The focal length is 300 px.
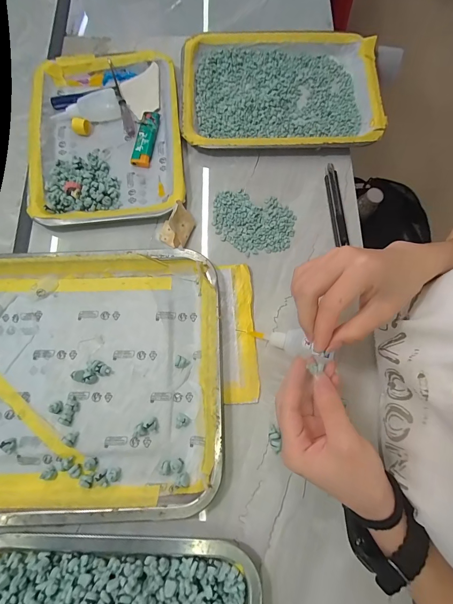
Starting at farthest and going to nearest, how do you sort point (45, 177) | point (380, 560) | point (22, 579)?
point (45, 177), point (22, 579), point (380, 560)

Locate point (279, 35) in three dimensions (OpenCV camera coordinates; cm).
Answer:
(7.7, -38.9, 44.5)

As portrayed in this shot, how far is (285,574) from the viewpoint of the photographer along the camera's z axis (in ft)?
0.940

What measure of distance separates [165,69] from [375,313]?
1.455 feet

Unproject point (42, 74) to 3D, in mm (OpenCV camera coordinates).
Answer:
(-265, -326, 437)

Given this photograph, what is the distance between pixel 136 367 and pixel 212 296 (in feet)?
0.365

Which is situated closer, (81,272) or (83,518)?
(83,518)

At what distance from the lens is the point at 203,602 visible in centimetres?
26.4

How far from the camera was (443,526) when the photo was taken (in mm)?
205

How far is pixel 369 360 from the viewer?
33.0cm

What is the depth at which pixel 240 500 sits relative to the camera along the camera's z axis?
11.83 inches

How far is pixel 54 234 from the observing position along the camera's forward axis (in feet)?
1.274

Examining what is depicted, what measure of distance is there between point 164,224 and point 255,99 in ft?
0.732

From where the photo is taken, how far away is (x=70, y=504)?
11.37 inches

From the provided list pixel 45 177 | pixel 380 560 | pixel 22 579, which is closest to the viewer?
pixel 380 560

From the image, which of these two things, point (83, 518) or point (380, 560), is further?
point (83, 518)

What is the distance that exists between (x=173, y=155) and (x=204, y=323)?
230 mm

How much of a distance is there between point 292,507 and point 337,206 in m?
0.339

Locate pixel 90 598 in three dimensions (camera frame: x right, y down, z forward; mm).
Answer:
(-113, 245, 252)

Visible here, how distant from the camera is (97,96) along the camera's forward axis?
41.5 cm

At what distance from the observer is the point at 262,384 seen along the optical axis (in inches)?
12.96

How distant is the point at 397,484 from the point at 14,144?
1.962 ft

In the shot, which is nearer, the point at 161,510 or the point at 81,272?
the point at 161,510
